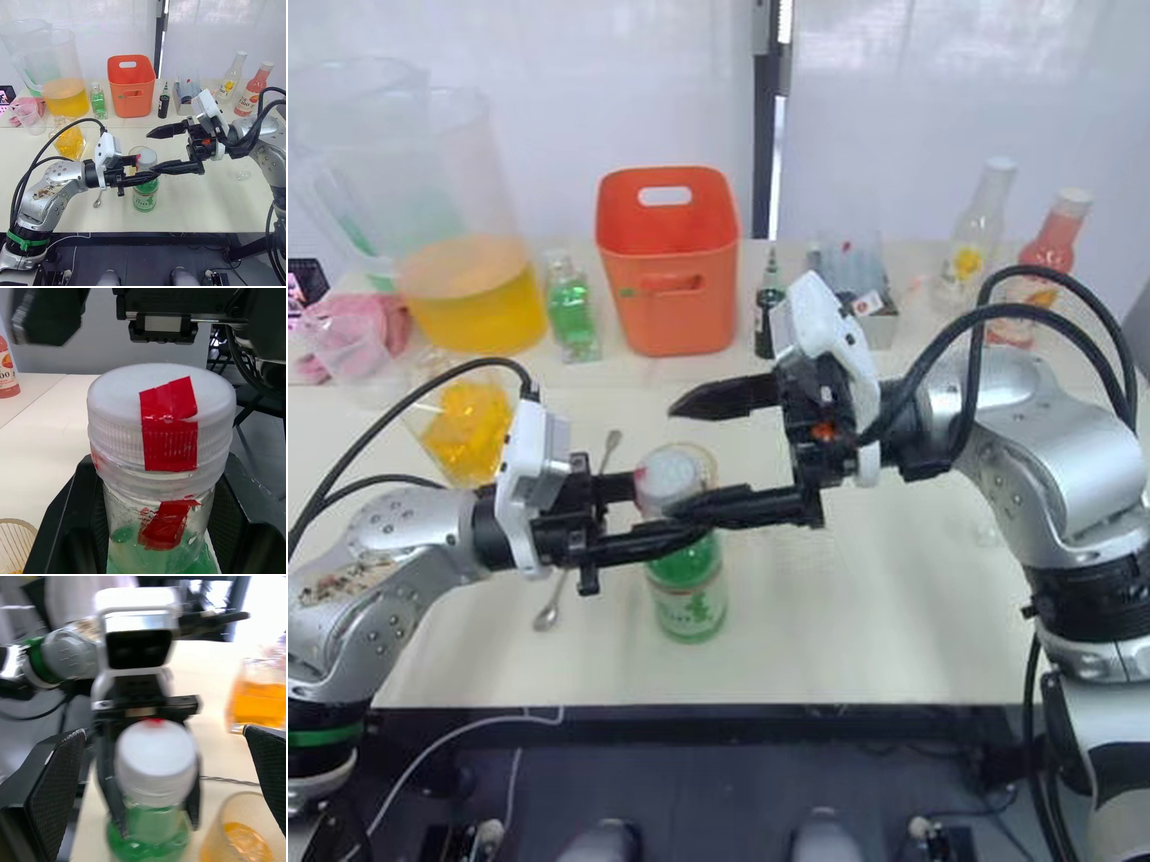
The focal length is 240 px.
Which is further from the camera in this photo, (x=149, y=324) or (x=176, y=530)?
(x=149, y=324)

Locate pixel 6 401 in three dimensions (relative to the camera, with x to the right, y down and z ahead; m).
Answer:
(-0.312, -0.067, 0.511)

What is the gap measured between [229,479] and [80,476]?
0.041 meters

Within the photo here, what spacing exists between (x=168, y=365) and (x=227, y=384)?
1.8cm

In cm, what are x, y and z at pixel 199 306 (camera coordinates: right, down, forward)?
(2.4, -5.4, 10.2)

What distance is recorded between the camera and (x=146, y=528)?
0.063m

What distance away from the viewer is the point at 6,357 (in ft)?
1.667

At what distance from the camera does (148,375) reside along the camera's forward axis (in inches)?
2.57

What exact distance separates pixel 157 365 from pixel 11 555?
0.172 m

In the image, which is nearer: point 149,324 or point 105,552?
point 105,552

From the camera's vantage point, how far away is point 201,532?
6.9 centimetres

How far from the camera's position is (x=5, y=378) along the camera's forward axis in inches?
20.14

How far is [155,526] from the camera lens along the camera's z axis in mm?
62

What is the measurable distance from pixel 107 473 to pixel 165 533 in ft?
0.074

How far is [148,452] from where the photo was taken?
0.053m

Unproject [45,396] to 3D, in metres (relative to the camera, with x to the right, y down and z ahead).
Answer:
(-0.228, -0.081, 0.535)

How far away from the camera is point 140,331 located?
119 millimetres

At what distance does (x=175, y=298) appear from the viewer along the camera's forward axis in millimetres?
101

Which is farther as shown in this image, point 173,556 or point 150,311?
point 150,311

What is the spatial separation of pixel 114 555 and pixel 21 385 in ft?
2.070

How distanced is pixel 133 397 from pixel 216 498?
38 millimetres
